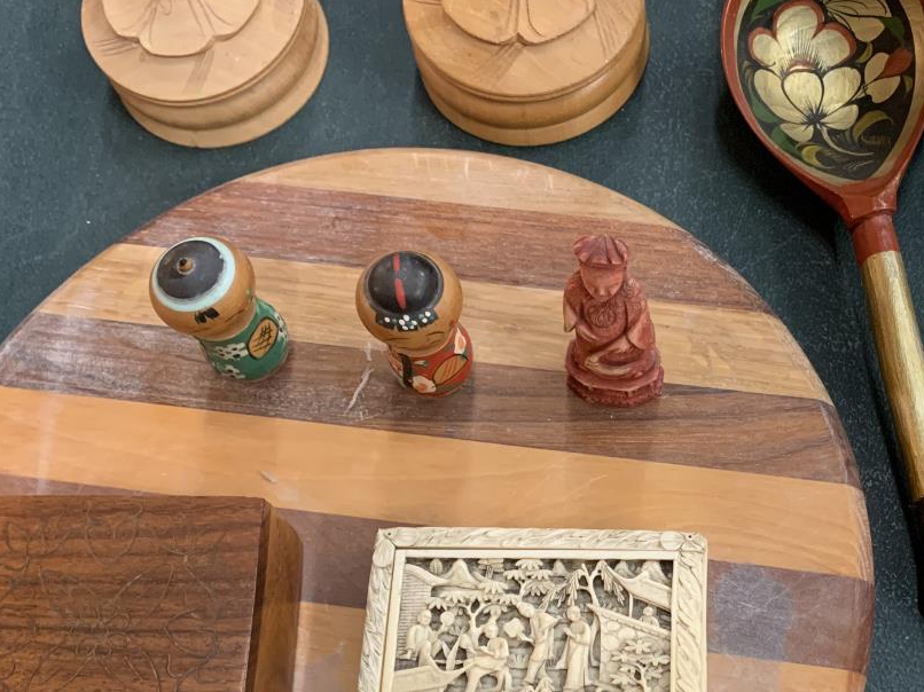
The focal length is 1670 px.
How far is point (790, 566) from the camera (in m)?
0.400
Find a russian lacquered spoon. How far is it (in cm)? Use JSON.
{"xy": [855, 154], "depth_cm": 44.8}
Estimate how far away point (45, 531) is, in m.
0.374
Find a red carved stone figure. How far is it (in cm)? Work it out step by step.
Location: (610, 329)
Edge pixels: (594, 238), (621, 407)
Span in the image = √((621 - 594)² + (407 - 238)²) = 171 px
Real span ≈ 3.9 cm
Distance from the camera = focal length × real span / span in the image = 1670 × 3.9 / 171 = 38.1 cm
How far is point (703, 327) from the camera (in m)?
0.418
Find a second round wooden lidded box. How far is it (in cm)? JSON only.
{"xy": [527, 18], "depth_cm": 43.1}
